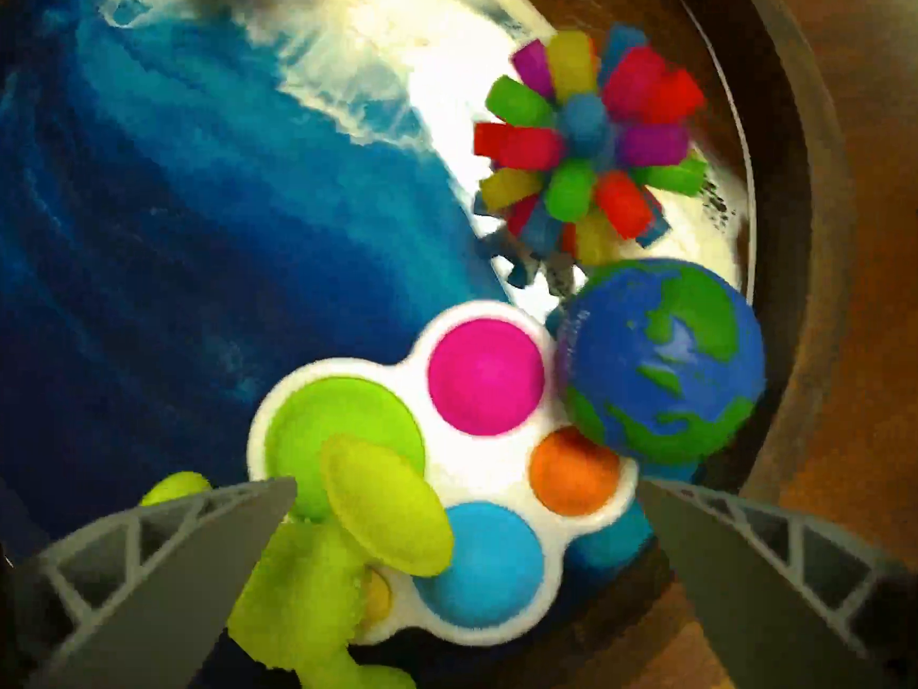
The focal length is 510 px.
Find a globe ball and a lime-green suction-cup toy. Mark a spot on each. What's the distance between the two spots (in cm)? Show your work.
Globe ball: at (664, 359), depth ≈ 13.3 cm
Lime-green suction-cup toy: at (329, 590), depth ≈ 14.6 cm
Offset across the image ≈ 11.4 cm
Depth offset = 14.6 - 13.3 = 1.3 cm
Distance = √(offset across the image² + depth offset²) = √(11.4² + 1.3²) = 11.5 cm
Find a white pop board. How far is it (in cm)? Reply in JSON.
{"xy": [486, 377], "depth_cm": 18.7}
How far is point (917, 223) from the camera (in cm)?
20.8
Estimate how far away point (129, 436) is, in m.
0.198
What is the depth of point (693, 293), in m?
0.136
